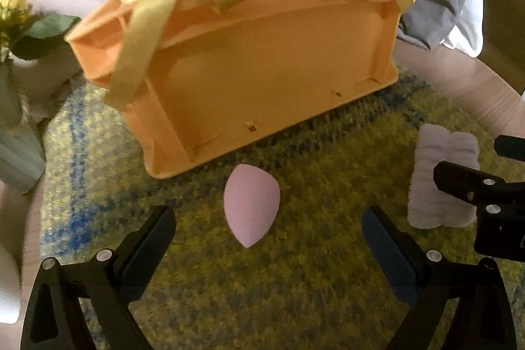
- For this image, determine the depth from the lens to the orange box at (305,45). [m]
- 0.16 m
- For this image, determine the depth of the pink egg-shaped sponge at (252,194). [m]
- 0.14 m
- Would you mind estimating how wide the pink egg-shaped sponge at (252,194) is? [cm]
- 4 cm
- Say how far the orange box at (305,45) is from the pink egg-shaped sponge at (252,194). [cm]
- 12 cm
